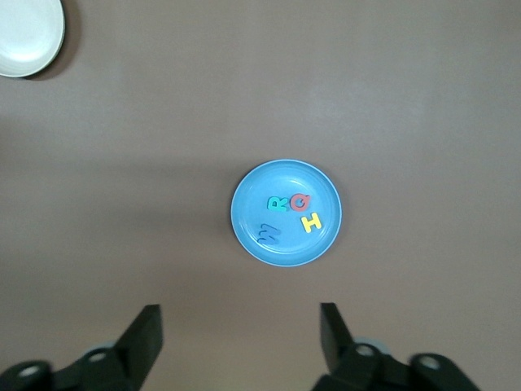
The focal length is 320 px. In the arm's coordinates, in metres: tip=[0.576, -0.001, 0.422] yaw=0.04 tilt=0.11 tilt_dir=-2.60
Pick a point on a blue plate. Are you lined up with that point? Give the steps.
Blue plate: pixel (248, 204)
Spot straight below the gripper: (276, 190)
Offset right in the picture ≈ -0.051 m
Offset up in the picture ≈ -0.025 m
Picture right, in the arm's axes = (cos(yaw), sin(yaw)) = (cos(0.04), sin(0.04)) = (0.999, 0.040)
Picture up, in the arm's axes = (-sin(yaw), cos(yaw)) = (-0.040, 0.999)
Move = offset right · picture right + offset up · picture up = -0.051 · (0.999, 0.040) + (-0.025) · (-0.040, 0.999) = (-0.050, -0.027) m
Target = tip + move = (0.576, -0.001) + (-0.050, -0.027) = (0.526, -0.028) m
Length of the move = √((-0.050)² + (-0.027)²) = 0.057 m
Lined up (within 0.02 m)? 0.057 ≥ 0.02, so no
